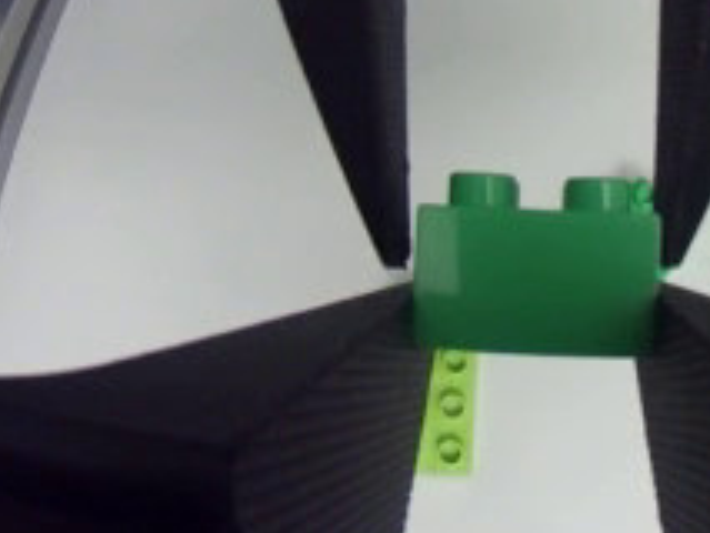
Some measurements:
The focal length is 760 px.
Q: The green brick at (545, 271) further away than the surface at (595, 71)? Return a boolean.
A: False
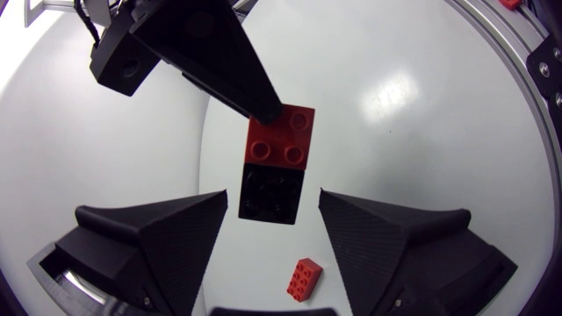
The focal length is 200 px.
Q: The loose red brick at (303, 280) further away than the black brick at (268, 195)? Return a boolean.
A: True
